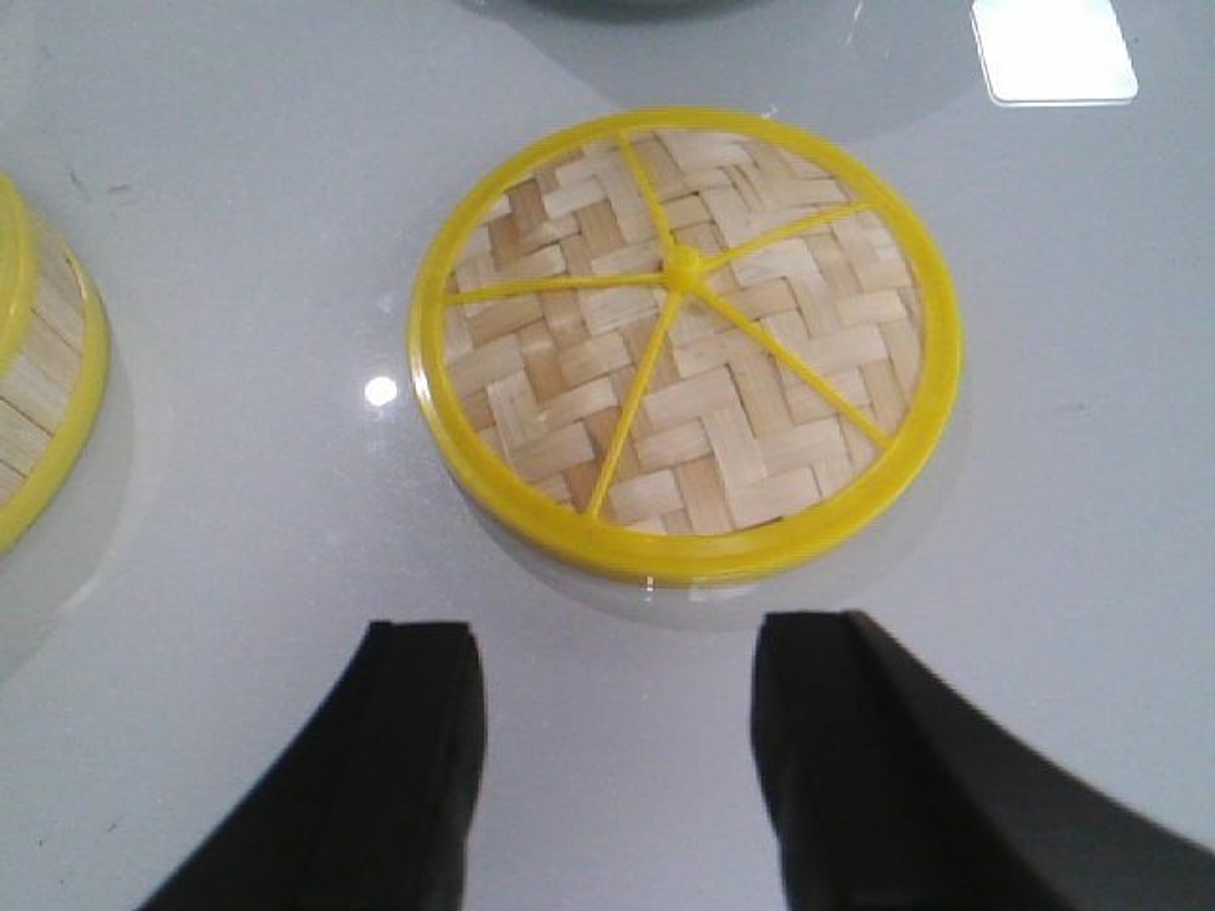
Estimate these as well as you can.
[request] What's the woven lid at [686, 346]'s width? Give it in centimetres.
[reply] 22 centimetres.
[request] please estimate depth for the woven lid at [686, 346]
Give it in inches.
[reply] 14 inches.
